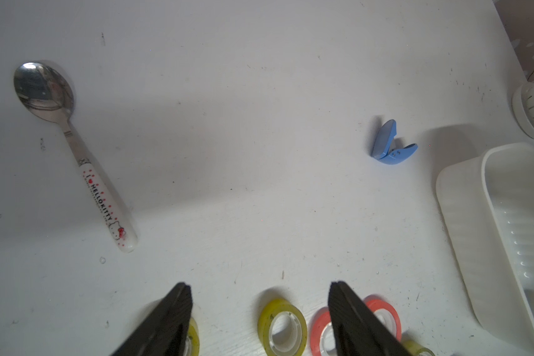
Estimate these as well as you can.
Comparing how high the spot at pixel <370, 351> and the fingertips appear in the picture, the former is lower.
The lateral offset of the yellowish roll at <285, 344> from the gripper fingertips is 23 millimetres to the right.
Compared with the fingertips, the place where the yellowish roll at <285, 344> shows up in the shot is lower.
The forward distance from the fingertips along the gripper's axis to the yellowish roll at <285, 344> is 50 millimetres.
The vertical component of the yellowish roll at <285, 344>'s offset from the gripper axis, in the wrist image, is 148 millimetres down.
